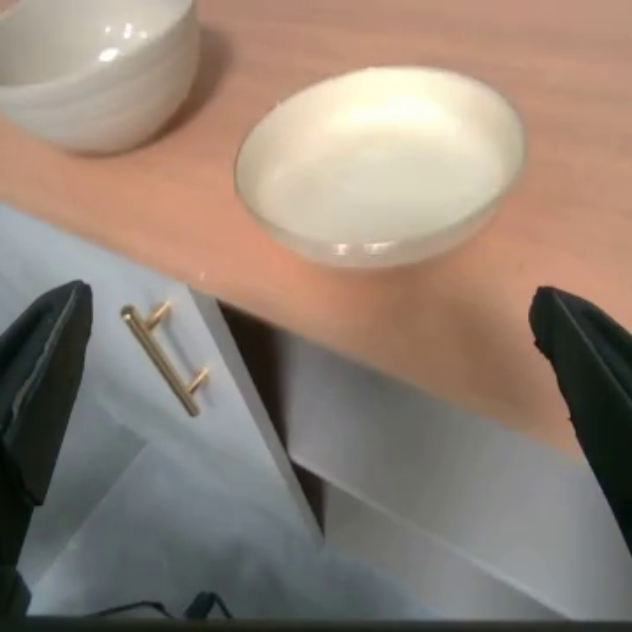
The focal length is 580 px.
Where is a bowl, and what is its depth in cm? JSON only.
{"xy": [383, 158], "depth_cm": 33.4}
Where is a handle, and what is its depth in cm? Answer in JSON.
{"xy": [141, 325], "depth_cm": 40.1}
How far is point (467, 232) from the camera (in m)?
0.272
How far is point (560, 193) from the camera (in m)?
0.306
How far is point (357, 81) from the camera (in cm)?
34.2
